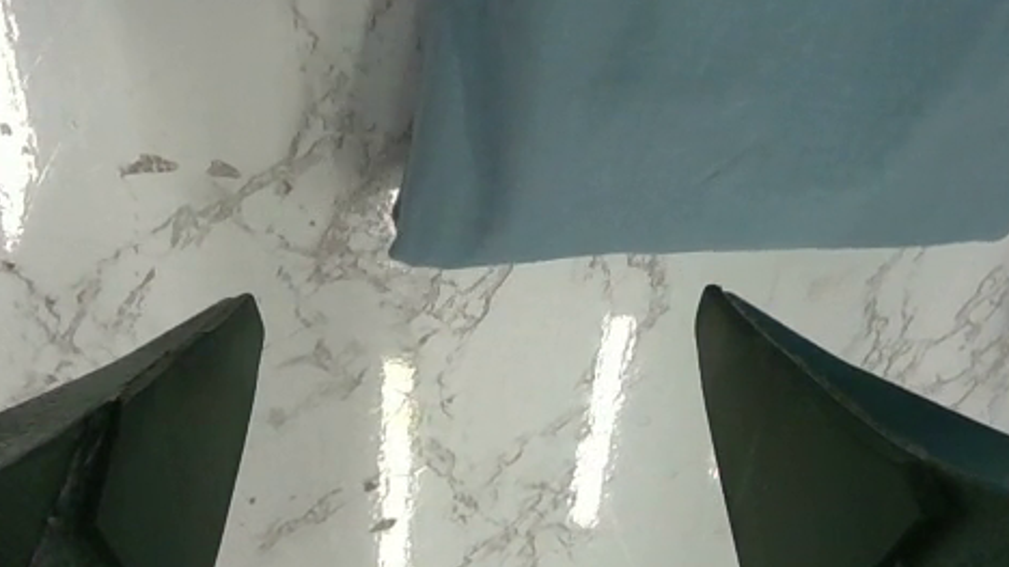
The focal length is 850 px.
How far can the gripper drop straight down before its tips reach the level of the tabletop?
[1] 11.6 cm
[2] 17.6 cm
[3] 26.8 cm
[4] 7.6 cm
[1] 11.6 cm
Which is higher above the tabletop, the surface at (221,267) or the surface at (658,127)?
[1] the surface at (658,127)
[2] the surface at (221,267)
[1] the surface at (658,127)
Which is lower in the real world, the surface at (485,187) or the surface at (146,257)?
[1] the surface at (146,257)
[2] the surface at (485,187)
[1] the surface at (146,257)
